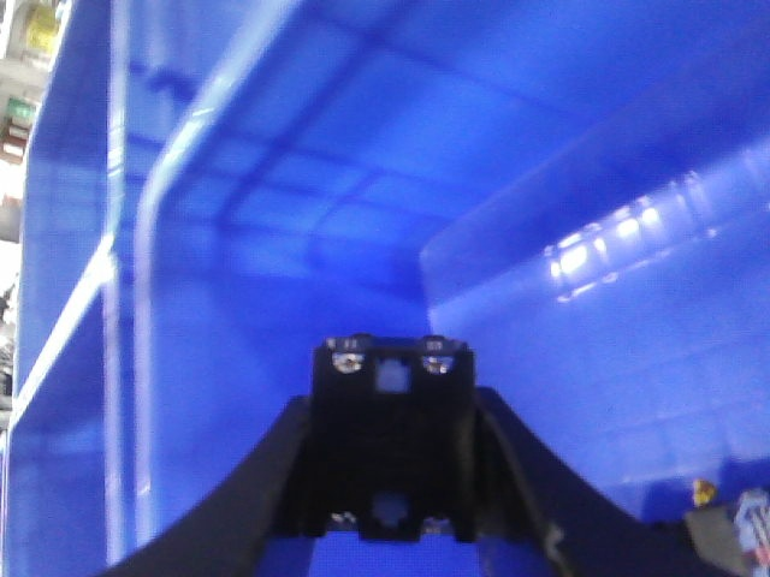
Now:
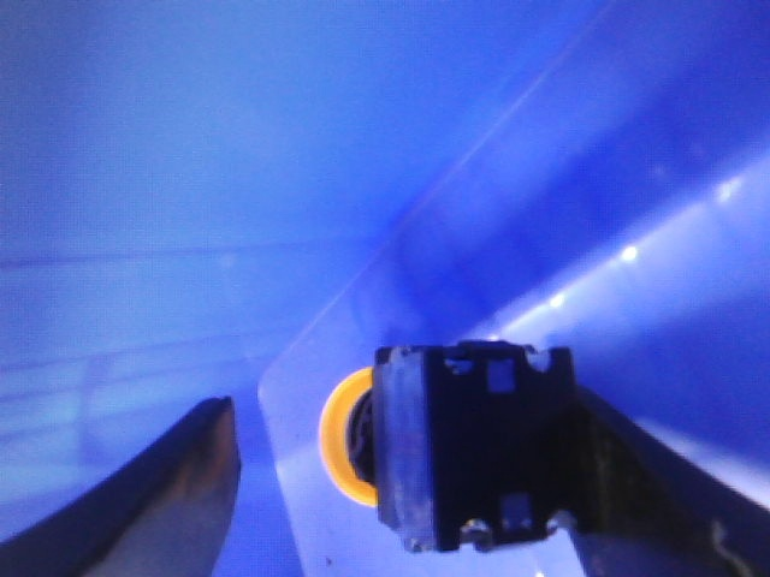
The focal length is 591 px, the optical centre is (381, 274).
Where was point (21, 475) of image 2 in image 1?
[272, 261]
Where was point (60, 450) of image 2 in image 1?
[297, 252]
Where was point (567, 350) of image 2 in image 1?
moved
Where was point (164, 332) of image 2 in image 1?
[422, 163]
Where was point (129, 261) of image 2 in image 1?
[464, 84]
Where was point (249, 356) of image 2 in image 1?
[439, 215]
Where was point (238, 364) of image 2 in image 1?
[426, 222]
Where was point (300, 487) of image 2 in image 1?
[454, 325]
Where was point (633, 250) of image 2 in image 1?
out of view
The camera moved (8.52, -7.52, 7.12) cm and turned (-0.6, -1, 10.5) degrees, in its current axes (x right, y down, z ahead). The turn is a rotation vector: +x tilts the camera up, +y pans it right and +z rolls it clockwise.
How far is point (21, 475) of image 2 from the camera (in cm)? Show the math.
Same point in image 1: (272, 261)
Lens distortion: small
With the camera's turn undone = (272, 261) rotated by (0.6, 1, -10.5) degrees = (281, 274)
Parallax in x = 281 − 21 = 260 px
Pixels from centre = 281 − 381 = -100 px
Depth = (focal length × move right − pixels from centre × move ahead) / parallax = (591 × 8.52 − (-100) × 7.12) / 260 = (5035.32 − (-712)) / 260 = 5747.32 / 260 = 22.1 cm
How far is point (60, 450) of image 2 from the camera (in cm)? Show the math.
Same point in image 1: (297, 252)
Lens distortion: small
With the camera's turn undone = (297, 252) rotated by (0.6, 1, -10.5) degrees = (304, 261)
Parallax in x = 304 − 60 = 244 px
Pixels from centre = 304 − 381 = -77 px
Depth = (focal length × move right − pixels from centre × move ahead) / parallax = (591 × 8.52 − (-77) × 7.12) / 244 = (5035.32 − (-548.24)) / 244 = 5583.56 / 244 = 22.9 cm
